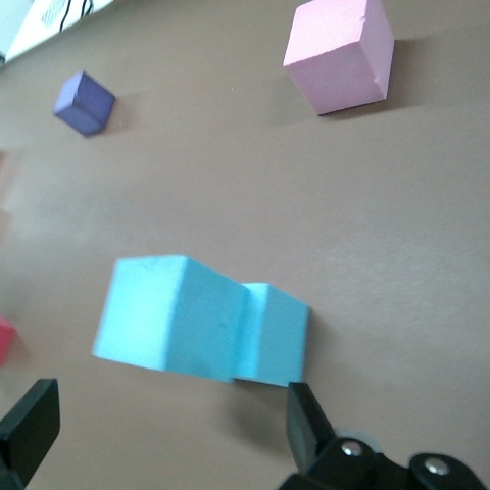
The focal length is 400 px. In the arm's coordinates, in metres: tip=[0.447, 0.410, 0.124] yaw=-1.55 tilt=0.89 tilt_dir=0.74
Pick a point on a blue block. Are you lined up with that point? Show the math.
Blue block: pixel (274, 327)
Spot straight below the gripper: (317, 414)
Gap right in the picture ≈ -0.001 m
Gap up in the picture ≈ 0.049 m
Picture right, in the arm's axes = (cos(yaw), sin(yaw)) = (cos(-1.55), sin(-1.55)) = (0.021, -1.000)
Picture up, in the arm's axes = (-sin(yaw), cos(yaw)) = (1.000, 0.021)
Move = gap right · picture right + gap up · picture up = -0.001 · (0.021, -1.000) + 0.049 · (1.000, 0.021) = (0.049, 0.002) m
Target = tip + move = (0.447, 0.410) + (0.049, 0.002) = (0.496, 0.412) m
Length of the move = √(0.049² + 0.002²) = 0.049 m
Lined up (within 0.02 m)? 0.049 ≥ 0.02, so no
